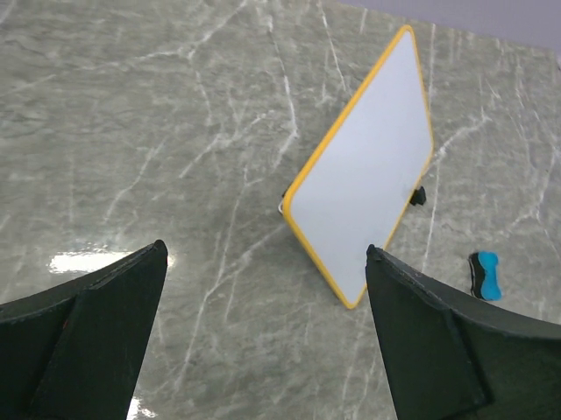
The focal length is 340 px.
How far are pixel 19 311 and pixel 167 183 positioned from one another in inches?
14.31

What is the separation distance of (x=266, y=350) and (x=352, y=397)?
12.7cm

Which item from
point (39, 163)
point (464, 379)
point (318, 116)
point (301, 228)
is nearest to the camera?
point (464, 379)

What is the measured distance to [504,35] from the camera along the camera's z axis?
700mm

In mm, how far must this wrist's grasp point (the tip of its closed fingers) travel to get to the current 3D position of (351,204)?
247

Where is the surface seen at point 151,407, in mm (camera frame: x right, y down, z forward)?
(-135, 206, 359)

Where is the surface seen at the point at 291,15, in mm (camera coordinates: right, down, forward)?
(20, -320, 553)

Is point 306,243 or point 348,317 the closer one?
point 306,243

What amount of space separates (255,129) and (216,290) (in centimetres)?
22.4

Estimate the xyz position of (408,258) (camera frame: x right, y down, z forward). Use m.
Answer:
(0.188, 0.068, 0.500)

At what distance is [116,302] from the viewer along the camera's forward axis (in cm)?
10.2

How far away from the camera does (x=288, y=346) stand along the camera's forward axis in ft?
1.368

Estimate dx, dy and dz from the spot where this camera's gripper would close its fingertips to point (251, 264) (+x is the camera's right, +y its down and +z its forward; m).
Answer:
(-0.029, 0.048, 0.280)

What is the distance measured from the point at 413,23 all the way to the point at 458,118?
0.202 meters

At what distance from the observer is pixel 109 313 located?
0.098 m

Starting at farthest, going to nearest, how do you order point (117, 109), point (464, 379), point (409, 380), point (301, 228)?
point (117, 109) > point (301, 228) > point (409, 380) > point (464, 379)

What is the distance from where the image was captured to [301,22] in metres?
0.555

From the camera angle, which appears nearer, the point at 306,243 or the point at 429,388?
the point at 429,388

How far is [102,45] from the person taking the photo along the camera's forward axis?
0.444 m

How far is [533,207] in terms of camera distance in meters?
0.606

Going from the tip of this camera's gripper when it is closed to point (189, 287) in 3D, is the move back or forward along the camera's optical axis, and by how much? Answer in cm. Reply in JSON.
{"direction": "forward", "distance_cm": 25.1}

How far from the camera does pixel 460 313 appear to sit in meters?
0.081

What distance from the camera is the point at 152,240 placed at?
0.402m

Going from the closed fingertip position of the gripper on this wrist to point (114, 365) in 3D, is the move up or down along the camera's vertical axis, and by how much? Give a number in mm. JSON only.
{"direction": "down", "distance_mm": 28}

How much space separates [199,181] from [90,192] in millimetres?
125

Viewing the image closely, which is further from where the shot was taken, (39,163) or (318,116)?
(318,116)

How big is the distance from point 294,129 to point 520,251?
1.411 ft
